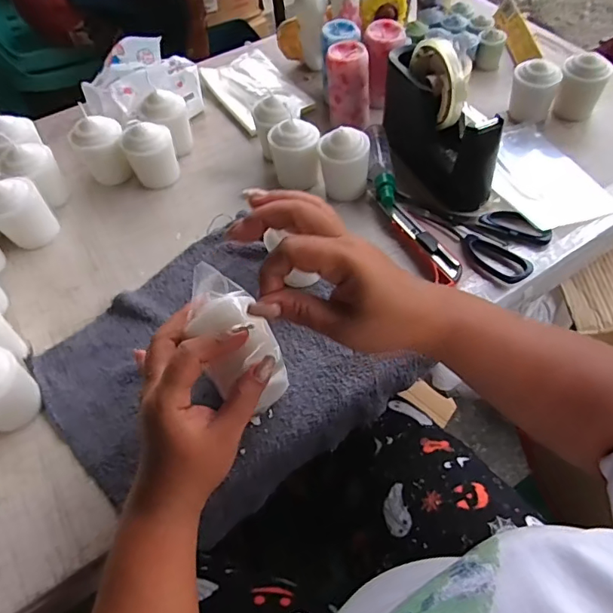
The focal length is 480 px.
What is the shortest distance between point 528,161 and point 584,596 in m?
0.515

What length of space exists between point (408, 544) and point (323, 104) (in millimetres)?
563

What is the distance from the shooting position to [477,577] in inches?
10.29

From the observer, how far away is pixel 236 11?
1854 mm

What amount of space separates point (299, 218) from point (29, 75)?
4.878 feet

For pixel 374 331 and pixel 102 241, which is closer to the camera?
pixel 374 331

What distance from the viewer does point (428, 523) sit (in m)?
0.471

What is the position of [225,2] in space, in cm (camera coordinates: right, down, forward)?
(-29.0, -110.7, 181.3)

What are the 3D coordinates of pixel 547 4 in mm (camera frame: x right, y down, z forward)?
(1157, -1451, 2280)

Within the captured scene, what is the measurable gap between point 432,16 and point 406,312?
0.622m

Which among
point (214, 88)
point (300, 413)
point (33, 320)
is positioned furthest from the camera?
point (214, 88)

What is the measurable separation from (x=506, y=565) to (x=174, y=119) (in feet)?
1.893

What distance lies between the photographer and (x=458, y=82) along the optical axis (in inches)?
19.16

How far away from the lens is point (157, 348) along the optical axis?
0.345 metres

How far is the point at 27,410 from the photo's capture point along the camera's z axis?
1.380 ft

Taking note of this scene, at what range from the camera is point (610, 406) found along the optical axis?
0.991 feet

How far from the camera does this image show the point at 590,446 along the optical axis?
0.320 m

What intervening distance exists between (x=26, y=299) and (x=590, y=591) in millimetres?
537

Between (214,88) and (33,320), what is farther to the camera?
(214,88)

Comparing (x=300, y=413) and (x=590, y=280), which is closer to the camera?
(x=300, y=413)

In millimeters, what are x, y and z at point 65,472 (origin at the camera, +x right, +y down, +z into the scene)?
(-196, 136, 407)

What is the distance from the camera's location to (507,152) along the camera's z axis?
0.602m

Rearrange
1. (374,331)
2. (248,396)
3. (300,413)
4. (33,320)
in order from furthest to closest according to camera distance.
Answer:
(33,320) → (300,413) → (248,396) → (374,331)
